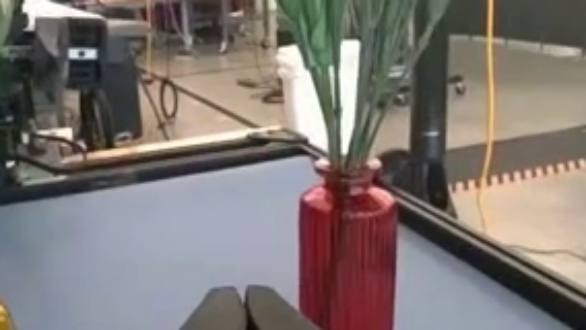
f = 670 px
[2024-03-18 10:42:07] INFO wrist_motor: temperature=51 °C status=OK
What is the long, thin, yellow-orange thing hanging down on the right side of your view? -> It looks like a cable or cord.
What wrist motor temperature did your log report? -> 51 °C
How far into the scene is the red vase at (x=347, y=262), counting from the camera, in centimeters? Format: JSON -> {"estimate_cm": 35.3}
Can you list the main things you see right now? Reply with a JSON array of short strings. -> ["red vase", "green stems", "gray-blue table with black edges", "dark gripper fingertips", "white object behind the stems", "hanging yellow-orange cable", "black upright post"]
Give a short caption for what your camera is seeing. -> Gripper approaching a vase on a workshop table
